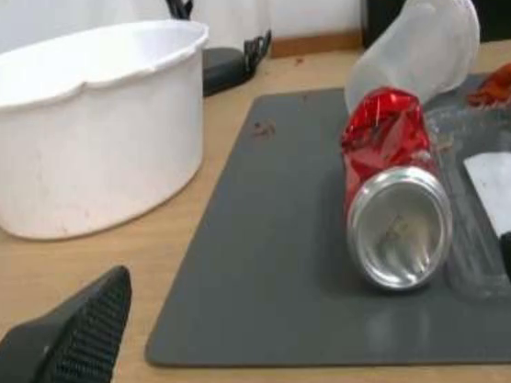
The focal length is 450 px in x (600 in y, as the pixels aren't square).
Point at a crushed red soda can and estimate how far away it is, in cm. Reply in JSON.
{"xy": [396, 194], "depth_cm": 23.0}
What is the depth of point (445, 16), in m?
0.444
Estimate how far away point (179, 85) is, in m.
0.354
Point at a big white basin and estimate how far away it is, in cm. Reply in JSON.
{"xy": [78, 119], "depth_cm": 30.8}
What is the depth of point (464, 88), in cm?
49.6
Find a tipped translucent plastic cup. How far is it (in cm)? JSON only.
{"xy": [418, 41], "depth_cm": 43.6}
